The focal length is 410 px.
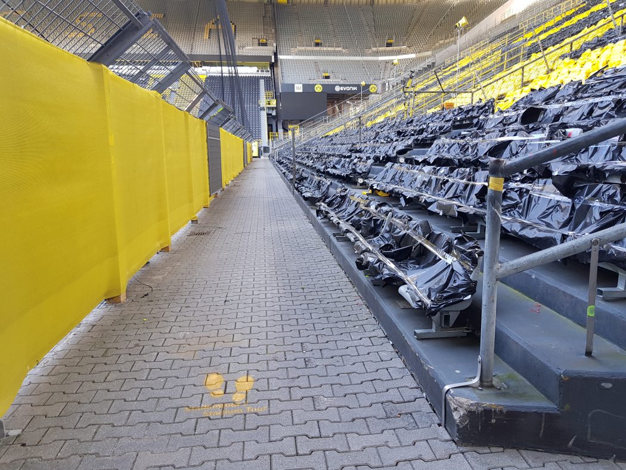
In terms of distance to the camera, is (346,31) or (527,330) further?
(346,31)

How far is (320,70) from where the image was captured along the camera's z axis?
48.8m

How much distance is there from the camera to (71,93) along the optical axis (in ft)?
10.2

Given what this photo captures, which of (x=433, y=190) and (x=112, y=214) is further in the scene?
(x=433, y=190)

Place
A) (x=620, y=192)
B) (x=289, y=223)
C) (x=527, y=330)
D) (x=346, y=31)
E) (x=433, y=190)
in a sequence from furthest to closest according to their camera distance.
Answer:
(x=346, y=31) → (x=289, y=223) → (x=433, y=190) → (x=620, y=192) → (x=527, y=330)

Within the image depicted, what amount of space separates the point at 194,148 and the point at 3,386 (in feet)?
22.8

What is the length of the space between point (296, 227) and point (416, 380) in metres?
5.60

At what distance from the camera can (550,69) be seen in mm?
12047

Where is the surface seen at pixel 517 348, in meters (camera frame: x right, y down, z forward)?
(1.09, 0.60, 2.20)

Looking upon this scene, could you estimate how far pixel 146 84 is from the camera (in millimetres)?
5531

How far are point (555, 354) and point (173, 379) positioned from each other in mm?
2201

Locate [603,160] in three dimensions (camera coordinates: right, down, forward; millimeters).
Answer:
(2324, -595, 3309)

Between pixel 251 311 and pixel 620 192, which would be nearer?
pixel 620 192

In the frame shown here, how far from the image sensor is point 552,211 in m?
3.12

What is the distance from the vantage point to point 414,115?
57.8ft

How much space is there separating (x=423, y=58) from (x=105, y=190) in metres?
47.6

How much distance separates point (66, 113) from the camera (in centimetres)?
304

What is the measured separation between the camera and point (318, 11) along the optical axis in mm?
52969

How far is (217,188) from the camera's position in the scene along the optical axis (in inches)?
482

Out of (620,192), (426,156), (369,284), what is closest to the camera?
(620,192)

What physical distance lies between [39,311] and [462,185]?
4.15 meters

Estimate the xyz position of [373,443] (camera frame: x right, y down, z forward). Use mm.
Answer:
(298, 1025, 2031)

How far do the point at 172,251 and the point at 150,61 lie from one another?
263 cm
